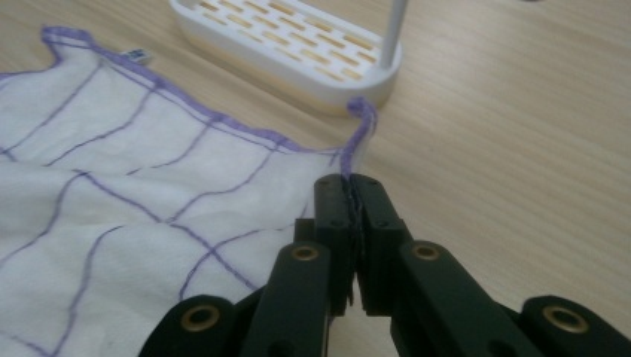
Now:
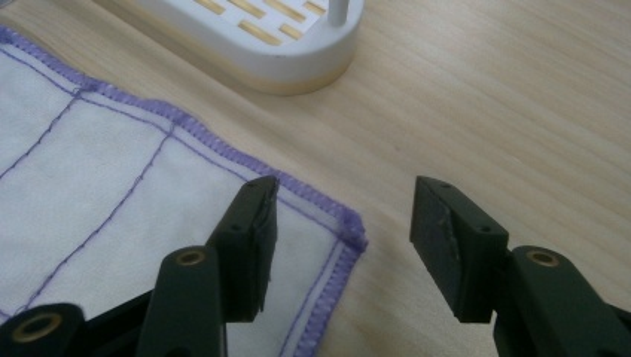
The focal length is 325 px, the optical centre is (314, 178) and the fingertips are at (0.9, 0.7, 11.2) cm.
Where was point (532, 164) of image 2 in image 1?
[530, 157]
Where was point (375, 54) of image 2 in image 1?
[409, 86]
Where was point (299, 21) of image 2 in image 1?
[354, 66]
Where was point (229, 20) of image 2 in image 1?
[307, 67]
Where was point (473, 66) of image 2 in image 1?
[480, 91]
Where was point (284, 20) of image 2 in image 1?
[344, 65]
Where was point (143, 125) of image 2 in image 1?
[255, 145]
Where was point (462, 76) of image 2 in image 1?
[472, 99]
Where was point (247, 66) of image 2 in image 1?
[324, 97]
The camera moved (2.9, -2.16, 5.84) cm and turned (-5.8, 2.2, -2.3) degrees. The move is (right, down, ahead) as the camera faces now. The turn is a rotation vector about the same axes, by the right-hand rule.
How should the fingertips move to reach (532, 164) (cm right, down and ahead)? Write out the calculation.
Same point in image 1: (530, 157)
Lens distortion: small
Corrected for the turn = (530, 157) rotated by (5.8, -2.2, 2.3) degrees = (516, 133)
Shift in y = 133 - 164 = -31 px
Pixels from centre = 133 - 178 = -45 px
Depth = (focal length · move down - pixels from centre · move ahead) / shift = (325 · (-2.16) - (-45) · 5.84) / (-31) = (-702 - (-262.8)) / (-31) = -439.2 / (-31) = 14.2 cm
Right of the camera = (x - centre x) · depth / focal length = (532 - 314) · 14.2 / 325 = 9.5 cm
Down from the camera = (y - centre y) · depth / focal length = (164 - 178) · 14.2 / 325 = -0.6 cm
Offset = (right, down, depth) - fingertips = (9.5, -0.6, 14.2) - (0.9, 0.7, 11.2) = (8.6, -1.3, 3.0) cm
Between the fingers? no
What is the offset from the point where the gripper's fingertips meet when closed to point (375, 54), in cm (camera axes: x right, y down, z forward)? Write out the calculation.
Same point in image 1: (409, 86)
Lens distortion: small
Corrected for the turn = (409, 86) rotated by (5.8, -2.2, 2.3) degrees = (403, 54)
Shift in x = 403 - 375 = 28 px
Pixels from centre = 403 - 314 = 89 px
Depth = (focal length · move right - pixels from centre · move ahead) / shift = (325 · 2.9 - 89 · 5.84) / 28 = (942.5 - 519.76) / 28 = 422.74 / 28 = 15.1 cm
Right of the camera = (x - centre x) · depth / focal length = (375 - 314) · 15.1 / 325 = 2.8 cm
Down from the camera = (y - centre y) · depth / focal length = (54 - 178) · 15.1 / 325 = -5.8 cm
Offset = (right, down, depth) - fingertips = (2.8, -5.8, 15.1) - (0.9, 0.7, 11.2) = (1.9, -6.5, 3.9) cm
Between the fingers? no
